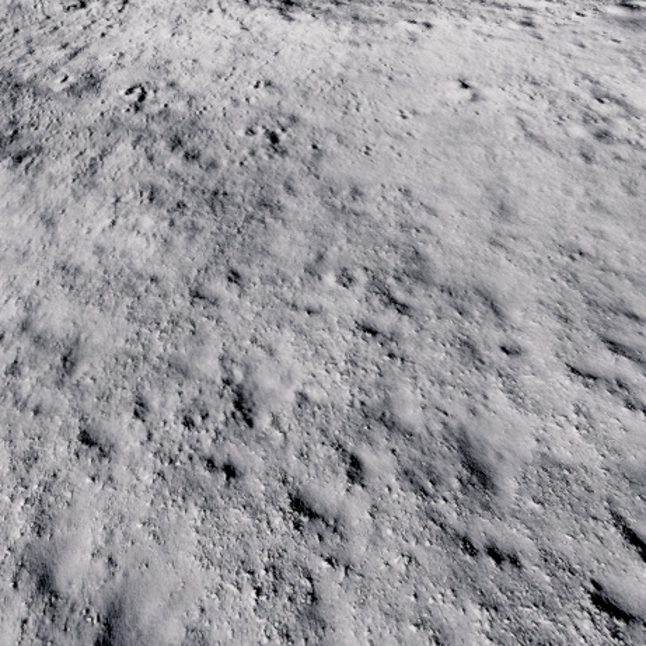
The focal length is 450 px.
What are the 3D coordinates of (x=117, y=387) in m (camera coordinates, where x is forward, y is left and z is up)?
(8.58, 4.11, -1.29)

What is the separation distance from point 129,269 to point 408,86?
1409 cm

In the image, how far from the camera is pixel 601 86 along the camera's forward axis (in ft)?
59.3

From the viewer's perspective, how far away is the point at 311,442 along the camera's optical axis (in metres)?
7.64

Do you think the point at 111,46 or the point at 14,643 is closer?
the point at 14,643

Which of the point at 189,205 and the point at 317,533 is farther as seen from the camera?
the point at 189,205

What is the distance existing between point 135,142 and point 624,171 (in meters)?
16.1

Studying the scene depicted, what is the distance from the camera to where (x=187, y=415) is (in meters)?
8.06

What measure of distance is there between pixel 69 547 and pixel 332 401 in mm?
4826

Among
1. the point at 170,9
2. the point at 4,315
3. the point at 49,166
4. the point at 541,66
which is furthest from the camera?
the point at 170,9

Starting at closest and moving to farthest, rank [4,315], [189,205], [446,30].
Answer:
1. [4,315]
2. [189,205]
3. [446,30]

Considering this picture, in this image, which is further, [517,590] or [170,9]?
[170,9]

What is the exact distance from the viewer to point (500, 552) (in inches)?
247

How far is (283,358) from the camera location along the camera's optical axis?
9.09m

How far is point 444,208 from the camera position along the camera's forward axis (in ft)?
42.6

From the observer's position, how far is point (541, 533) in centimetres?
649

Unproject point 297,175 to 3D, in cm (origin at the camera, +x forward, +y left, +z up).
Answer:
(1439, 85, 462)

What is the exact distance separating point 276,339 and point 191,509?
388 cm

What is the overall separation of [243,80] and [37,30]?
1953 centimetres

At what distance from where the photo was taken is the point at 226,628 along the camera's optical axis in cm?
552

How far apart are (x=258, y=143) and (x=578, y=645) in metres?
15.6

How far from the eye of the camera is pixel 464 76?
19538 mm

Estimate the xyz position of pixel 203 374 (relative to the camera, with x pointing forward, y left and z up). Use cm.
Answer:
(882, 241, -105)
